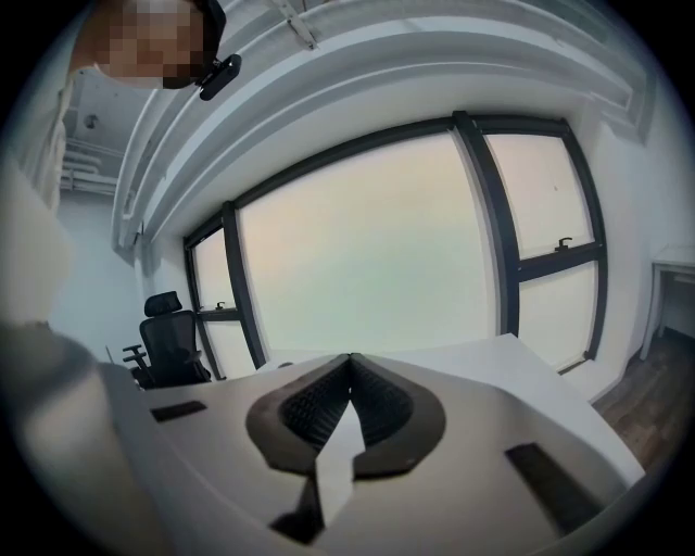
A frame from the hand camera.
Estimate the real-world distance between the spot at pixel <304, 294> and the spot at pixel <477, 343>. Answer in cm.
91.9 cm
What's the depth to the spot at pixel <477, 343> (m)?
0.421 m
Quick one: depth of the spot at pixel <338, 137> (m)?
0.765 m
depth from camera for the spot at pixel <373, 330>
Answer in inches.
35.7 in
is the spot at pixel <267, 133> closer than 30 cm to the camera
No
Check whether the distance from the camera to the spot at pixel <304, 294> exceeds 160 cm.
No
